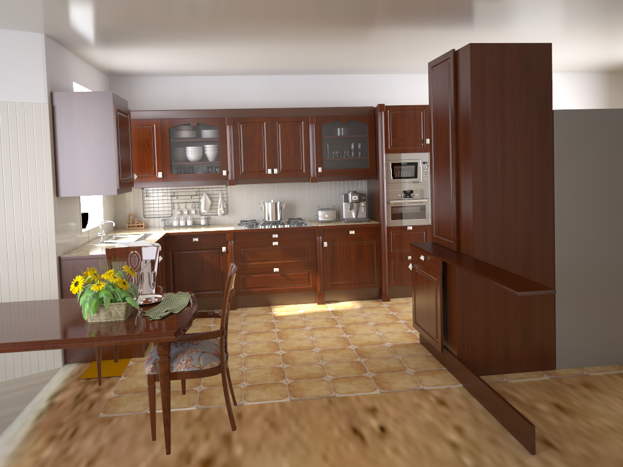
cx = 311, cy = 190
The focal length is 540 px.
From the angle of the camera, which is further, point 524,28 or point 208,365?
point 524,28

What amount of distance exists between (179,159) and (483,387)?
11.8 feet

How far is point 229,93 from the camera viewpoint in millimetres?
5919

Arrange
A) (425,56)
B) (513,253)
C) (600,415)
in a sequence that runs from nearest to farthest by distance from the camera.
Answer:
(600,415) → (513,253) → (425,56)

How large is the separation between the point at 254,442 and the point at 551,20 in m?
3.50

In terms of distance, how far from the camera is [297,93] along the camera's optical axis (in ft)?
19.7

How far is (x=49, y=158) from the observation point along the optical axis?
12.9 ft

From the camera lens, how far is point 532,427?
2605 millimetres

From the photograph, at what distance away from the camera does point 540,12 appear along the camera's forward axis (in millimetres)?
3730

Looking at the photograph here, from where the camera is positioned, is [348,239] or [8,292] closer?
[8,292]

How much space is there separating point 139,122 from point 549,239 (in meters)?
3.88

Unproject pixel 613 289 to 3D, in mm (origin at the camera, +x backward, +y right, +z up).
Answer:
(-3666, 2059, -673)

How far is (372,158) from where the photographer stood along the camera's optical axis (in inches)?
224

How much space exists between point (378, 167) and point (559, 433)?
323cm

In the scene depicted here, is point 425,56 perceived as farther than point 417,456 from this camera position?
Yes

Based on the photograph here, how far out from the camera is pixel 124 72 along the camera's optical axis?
5.53 meters

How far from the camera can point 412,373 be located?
365 cm

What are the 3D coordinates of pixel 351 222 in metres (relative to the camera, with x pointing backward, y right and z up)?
(-5.67, 0.42, -0.34)

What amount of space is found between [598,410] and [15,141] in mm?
4103

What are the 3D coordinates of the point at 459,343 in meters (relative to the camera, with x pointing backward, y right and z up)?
(-3.54, 0.97, -1.01)

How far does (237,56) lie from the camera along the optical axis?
4.91 m

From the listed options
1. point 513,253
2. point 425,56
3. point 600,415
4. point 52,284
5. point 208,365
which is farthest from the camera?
point 425,56

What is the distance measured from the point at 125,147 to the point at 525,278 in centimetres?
313
